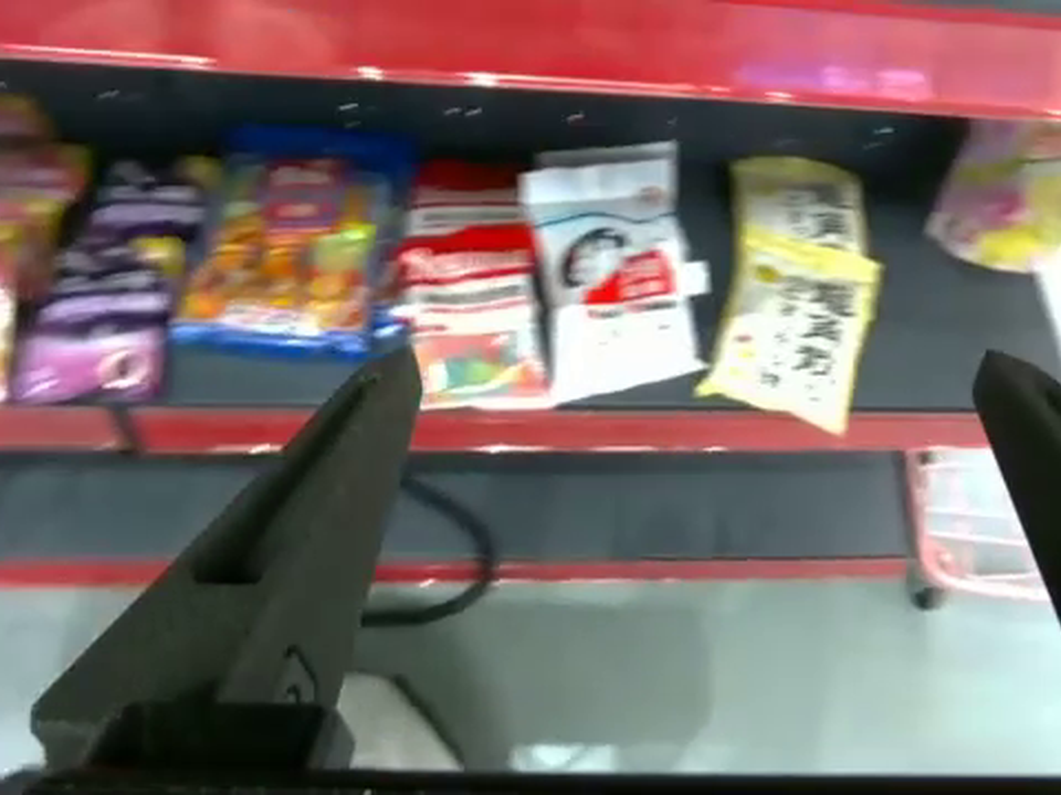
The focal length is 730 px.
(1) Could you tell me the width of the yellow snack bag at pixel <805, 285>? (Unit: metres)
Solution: 0.128 metres
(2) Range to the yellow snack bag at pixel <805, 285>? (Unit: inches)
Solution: 27.2 inches
